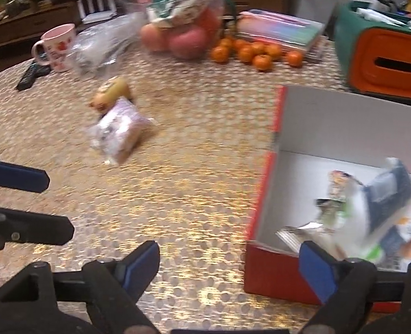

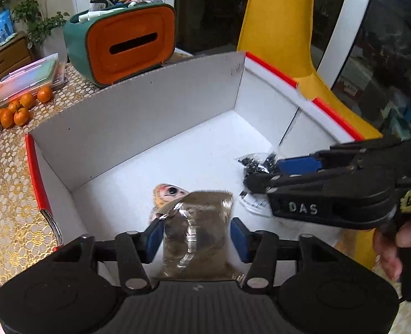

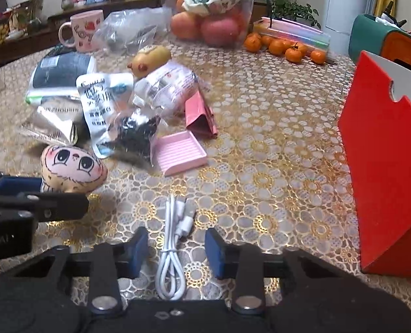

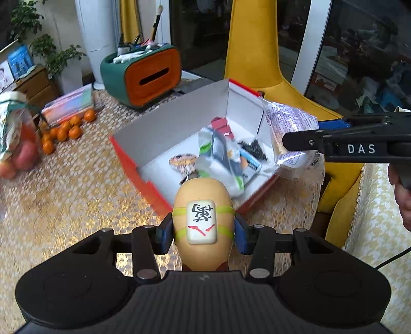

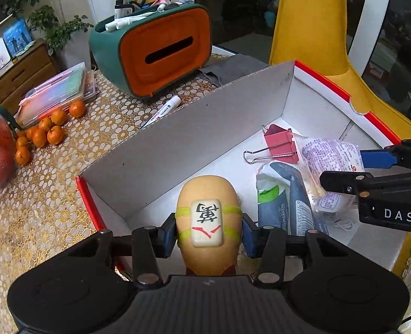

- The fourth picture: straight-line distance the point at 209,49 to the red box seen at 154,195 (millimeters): 2215
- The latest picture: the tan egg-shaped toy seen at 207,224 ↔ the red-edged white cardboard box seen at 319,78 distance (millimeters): 219
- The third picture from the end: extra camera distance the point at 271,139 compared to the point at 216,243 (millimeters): 156
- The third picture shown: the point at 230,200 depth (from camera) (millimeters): 203
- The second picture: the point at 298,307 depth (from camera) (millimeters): 45
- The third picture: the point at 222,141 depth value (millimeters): 258
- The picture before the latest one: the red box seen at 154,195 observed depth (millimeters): 235
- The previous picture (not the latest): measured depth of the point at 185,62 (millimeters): 1672
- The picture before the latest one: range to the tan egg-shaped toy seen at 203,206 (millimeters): 123
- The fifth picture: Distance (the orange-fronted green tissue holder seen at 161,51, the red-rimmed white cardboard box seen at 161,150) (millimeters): 198
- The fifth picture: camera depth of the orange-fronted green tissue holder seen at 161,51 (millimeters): 291
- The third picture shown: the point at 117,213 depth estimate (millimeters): 189
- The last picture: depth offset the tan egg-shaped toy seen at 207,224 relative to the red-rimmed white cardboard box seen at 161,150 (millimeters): -78
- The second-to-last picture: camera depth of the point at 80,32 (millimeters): 1054
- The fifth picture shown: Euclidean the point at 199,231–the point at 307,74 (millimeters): 229
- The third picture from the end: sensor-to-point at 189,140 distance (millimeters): 248
